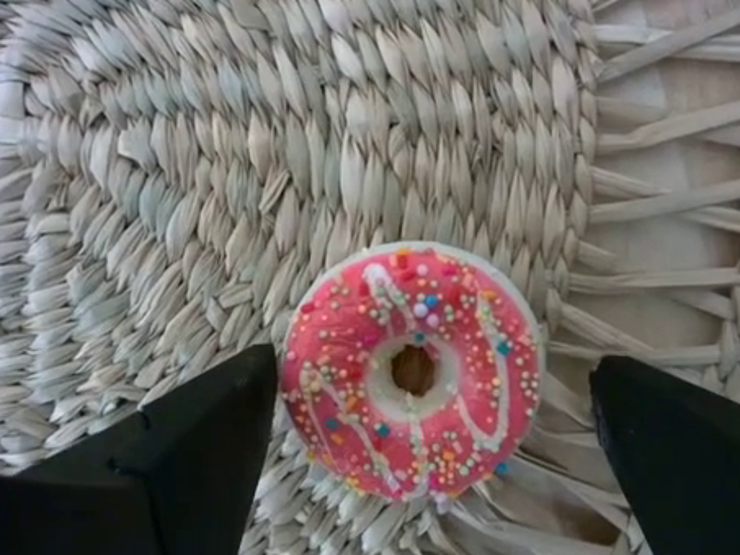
[request] does the camera sit more than 4 centimetres from the spot at pixel column 664, row 332
[reply] Yes
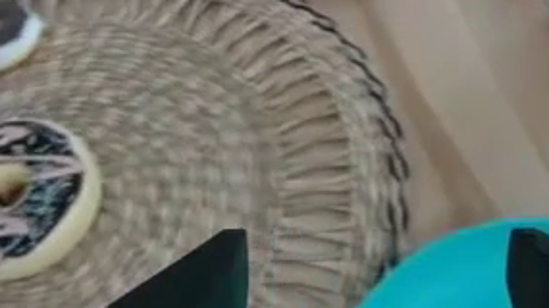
[request] does the camera sit more than 16 centimetres from the spot at pixel column 81, row 216
[reply] Yes
